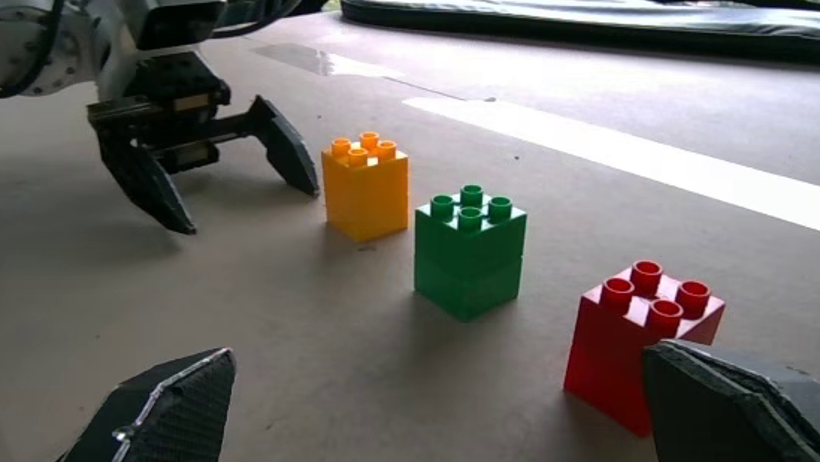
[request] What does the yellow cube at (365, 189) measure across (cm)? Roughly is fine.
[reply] 4 centimetres
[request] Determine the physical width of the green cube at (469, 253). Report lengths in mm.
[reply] 44 millimetres
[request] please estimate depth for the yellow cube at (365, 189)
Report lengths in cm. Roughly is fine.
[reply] 28 centimetres
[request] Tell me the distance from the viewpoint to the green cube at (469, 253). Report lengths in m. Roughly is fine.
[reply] 0.22 metres
